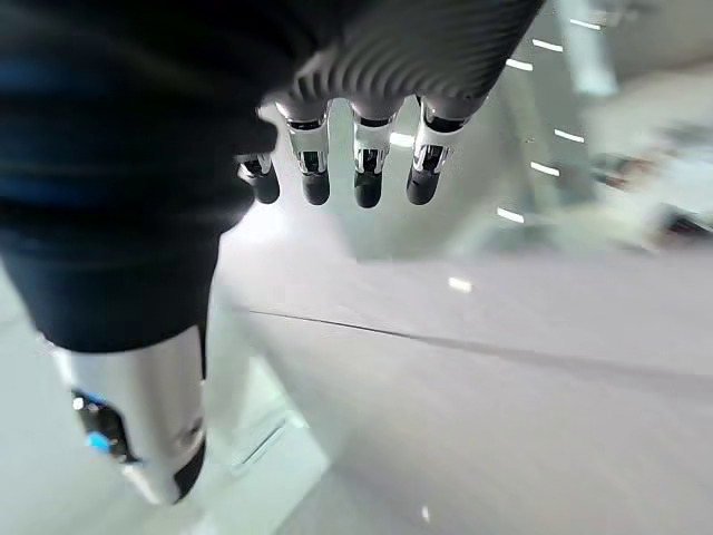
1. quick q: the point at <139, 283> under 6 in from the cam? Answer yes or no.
Yes.
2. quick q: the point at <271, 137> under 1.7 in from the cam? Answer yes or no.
No.
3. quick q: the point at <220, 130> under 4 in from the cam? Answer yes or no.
Yes.
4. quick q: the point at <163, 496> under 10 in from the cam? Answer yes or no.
Yes.
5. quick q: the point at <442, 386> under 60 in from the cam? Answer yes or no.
Yes.
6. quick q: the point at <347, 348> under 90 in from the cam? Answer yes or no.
Yes.
